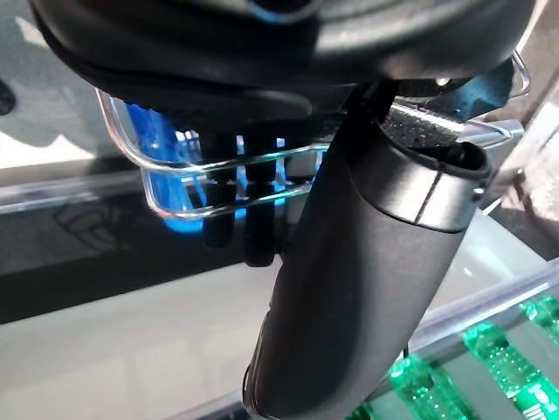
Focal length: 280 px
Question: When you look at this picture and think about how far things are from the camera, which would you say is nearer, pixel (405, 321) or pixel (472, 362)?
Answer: Pixel (405, 321)

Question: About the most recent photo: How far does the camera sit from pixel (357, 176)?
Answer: 2.7 inches

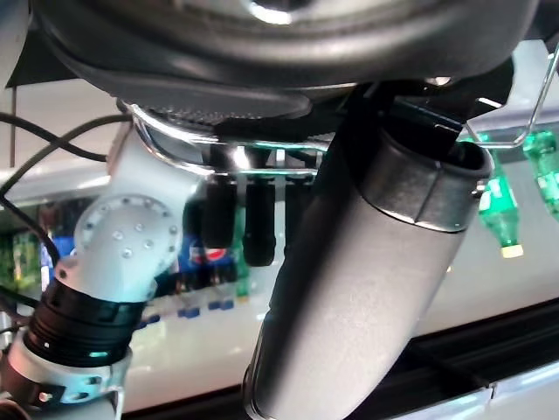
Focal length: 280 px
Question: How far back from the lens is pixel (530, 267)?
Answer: 28.9 inches

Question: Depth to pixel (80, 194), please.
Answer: 16.6 inches

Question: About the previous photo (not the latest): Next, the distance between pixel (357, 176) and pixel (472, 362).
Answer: 19.1 inches

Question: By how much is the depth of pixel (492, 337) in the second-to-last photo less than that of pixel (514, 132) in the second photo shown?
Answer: 4.1 inches

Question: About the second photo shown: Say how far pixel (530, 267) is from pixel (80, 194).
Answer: 40.1 inches

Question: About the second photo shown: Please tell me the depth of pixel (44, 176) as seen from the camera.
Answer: 15.5 inches

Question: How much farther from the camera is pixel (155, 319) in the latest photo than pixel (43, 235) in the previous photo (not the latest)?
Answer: 3.6 inches

